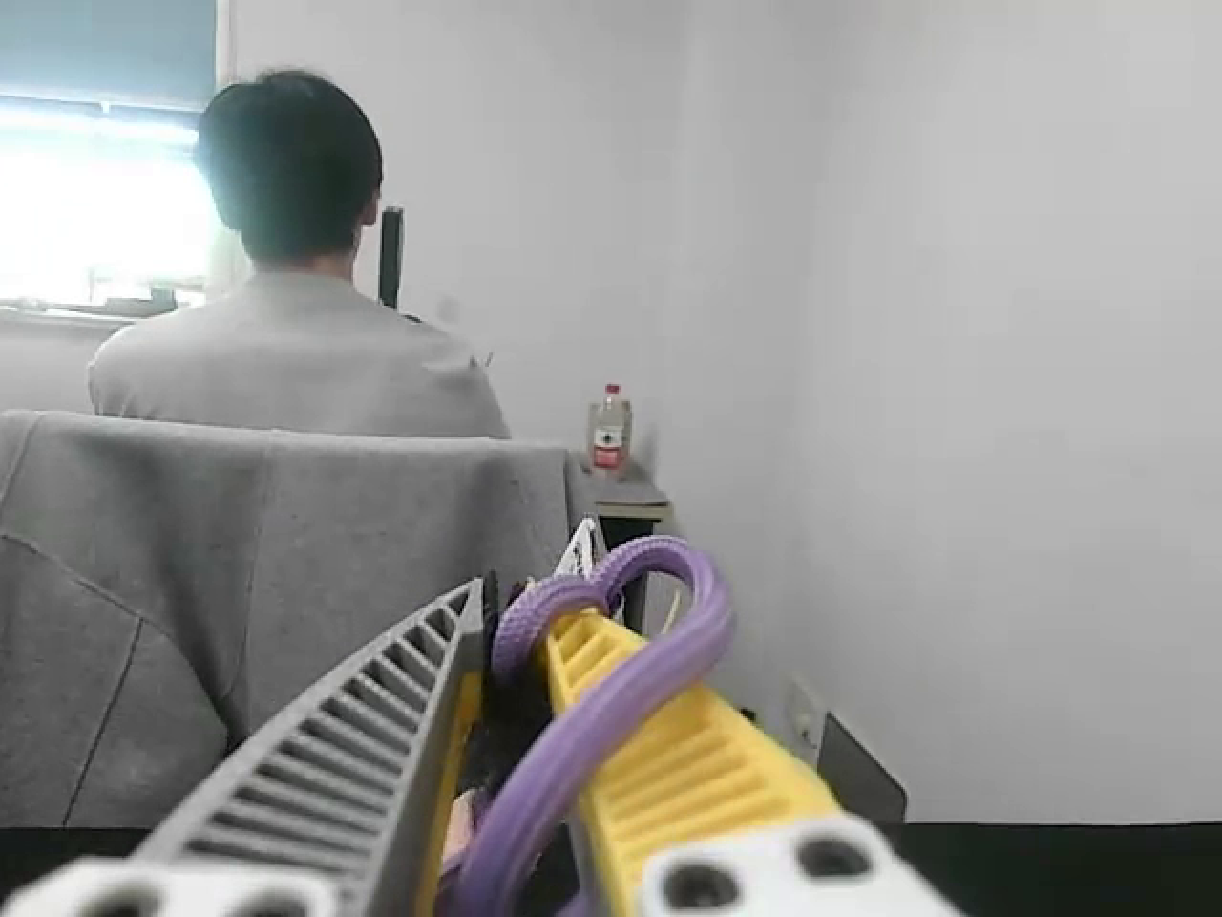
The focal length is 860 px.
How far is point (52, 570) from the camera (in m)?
0.657
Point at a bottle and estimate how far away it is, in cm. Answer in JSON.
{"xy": [613, 411], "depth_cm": 213.3}
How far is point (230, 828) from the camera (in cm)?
8.0
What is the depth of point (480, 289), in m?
2.145
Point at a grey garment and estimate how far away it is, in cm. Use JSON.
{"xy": [193, 572], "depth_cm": 68.5}
